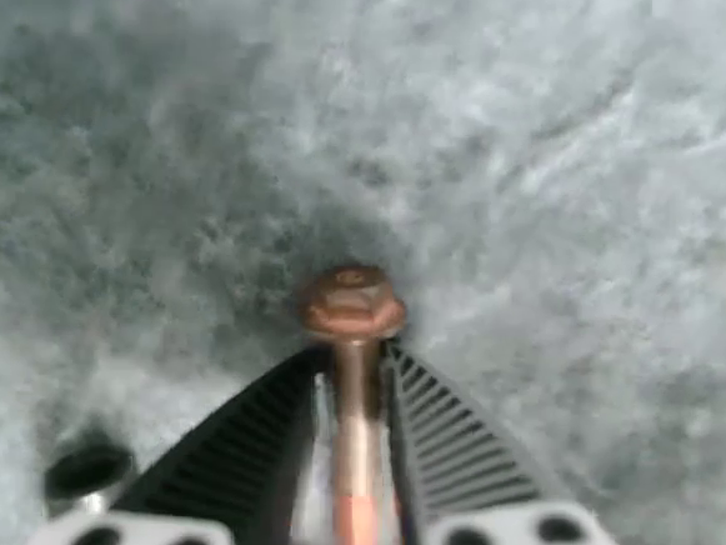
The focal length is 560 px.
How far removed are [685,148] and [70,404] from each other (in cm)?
13.0

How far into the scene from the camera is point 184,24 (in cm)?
9.5

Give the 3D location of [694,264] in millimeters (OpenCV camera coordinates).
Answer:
(66, -2, 115)

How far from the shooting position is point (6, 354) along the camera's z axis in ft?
0.359

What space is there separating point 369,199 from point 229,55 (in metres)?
0.035

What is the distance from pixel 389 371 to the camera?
11.2cm

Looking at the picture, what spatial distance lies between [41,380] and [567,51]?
0.118 meters

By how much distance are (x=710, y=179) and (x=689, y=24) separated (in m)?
0.029

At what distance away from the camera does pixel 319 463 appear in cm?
12.4

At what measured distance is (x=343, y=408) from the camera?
117 mm

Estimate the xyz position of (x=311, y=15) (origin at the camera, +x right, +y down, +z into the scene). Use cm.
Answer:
(-0.9, -4.4, 9.6)

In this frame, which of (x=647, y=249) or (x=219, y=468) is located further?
(x=647, y=249)

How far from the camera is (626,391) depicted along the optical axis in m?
0.121

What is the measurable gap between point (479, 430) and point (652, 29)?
7.8cm

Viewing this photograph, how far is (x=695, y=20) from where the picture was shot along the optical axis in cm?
10.3

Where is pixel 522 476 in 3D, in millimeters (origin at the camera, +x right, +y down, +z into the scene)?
(25, 32, 88)

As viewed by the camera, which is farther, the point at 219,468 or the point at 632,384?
the point at 632,384

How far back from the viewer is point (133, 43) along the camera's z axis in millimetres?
94

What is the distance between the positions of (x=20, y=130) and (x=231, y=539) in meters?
0.076

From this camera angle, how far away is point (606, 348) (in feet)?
0.386

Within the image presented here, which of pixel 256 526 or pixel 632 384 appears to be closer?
pixel 256 526
